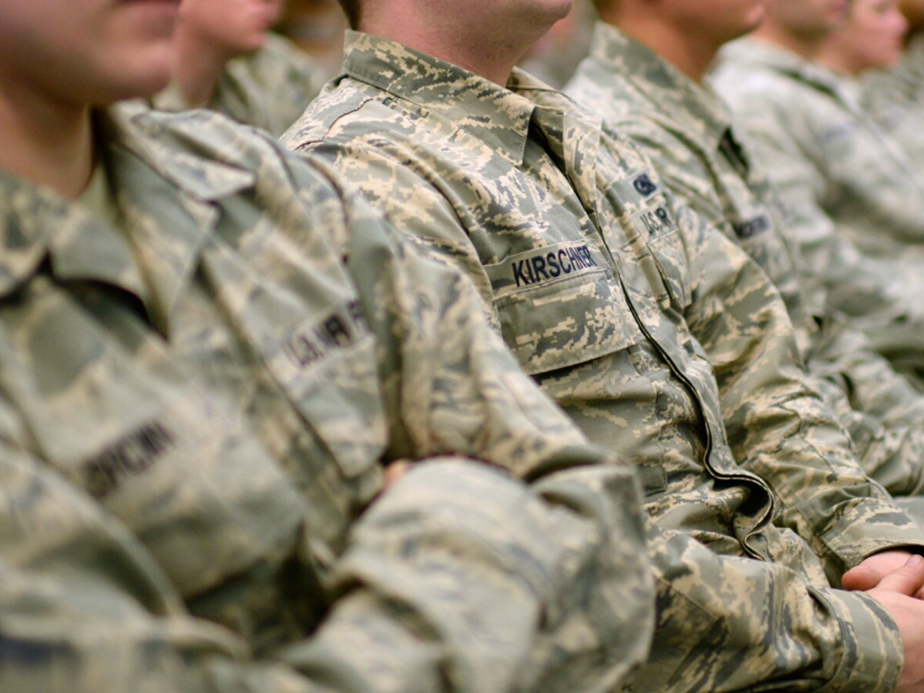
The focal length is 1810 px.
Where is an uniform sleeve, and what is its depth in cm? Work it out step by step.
Location: (520, 443)
Edges: (362, 201), (627, 666)
Span in pixels = sqrt((627 - 362)^2 + (666 - 201)^2) = 535 px
Real span ≈ 32.1 cm
Distance = focal length * real span / span in pixels = 1810 * 32.1 / 535 = 108.6 cm
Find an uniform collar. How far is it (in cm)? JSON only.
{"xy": [25, 212], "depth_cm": 97.9}
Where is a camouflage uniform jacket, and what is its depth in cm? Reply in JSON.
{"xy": [749, 218], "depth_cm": 171.9}
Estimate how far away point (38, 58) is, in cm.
97.8
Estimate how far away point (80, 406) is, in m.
0.957
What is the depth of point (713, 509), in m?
1.319
